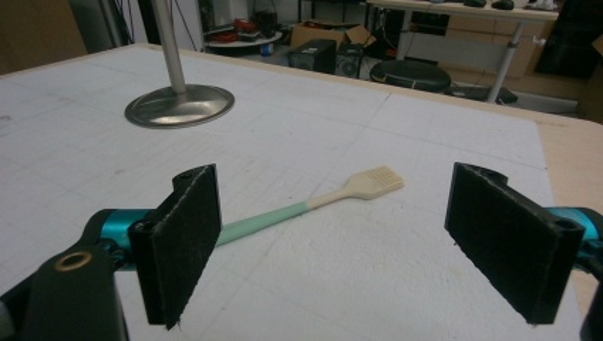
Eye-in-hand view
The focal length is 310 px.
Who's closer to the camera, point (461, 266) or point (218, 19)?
Point (461, 266)
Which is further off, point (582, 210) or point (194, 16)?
Point (194, 16)
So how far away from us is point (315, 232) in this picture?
About 24.4 cm
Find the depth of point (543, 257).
About 6.3 cm
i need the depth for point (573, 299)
About 19.9 cm
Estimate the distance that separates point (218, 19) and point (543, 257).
About 368.6 cm
